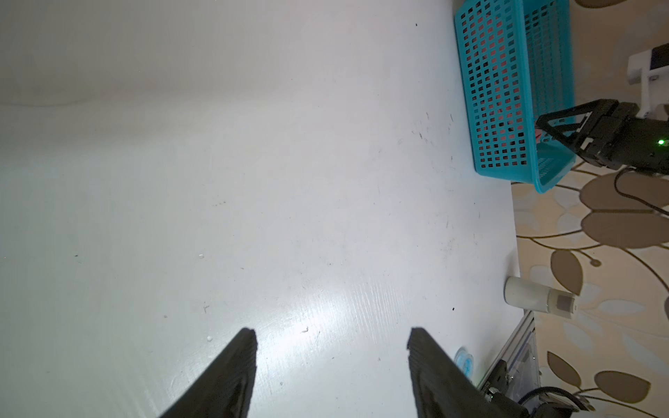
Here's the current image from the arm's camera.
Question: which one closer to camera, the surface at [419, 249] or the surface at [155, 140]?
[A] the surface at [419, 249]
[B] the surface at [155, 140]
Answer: [B] the surface at [155, 140]

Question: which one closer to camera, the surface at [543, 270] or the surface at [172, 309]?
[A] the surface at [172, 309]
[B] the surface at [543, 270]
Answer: [A] the surface at [172, 309]

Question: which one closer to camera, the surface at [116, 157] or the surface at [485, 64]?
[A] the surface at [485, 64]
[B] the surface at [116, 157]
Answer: [B] the surface at [116, 157]

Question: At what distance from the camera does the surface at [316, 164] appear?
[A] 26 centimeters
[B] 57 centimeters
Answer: [A] 26 centimeters

